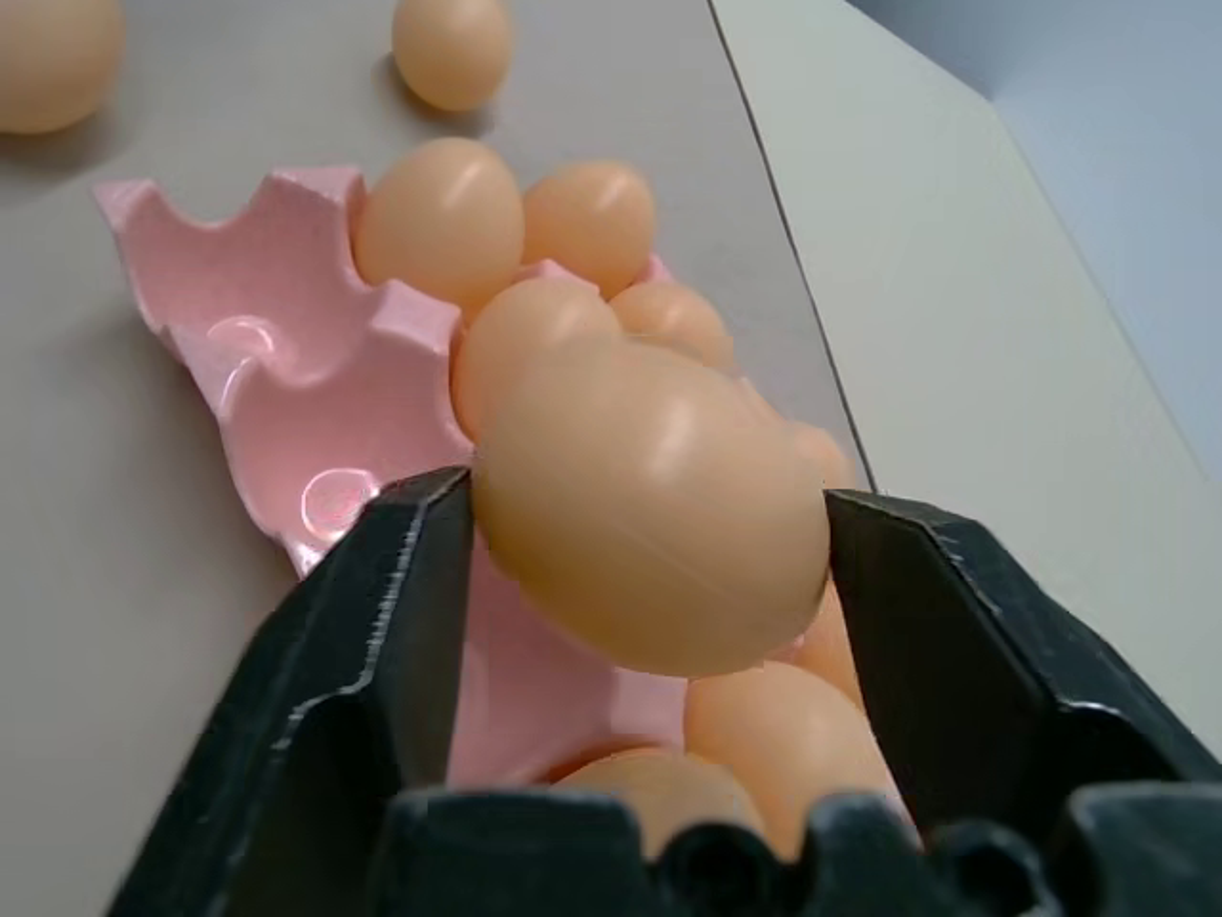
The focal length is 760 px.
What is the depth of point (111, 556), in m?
0.14
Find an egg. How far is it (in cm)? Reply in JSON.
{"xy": [648, 507], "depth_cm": 8.5}
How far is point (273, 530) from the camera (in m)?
0.13
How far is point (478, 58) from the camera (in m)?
0.23
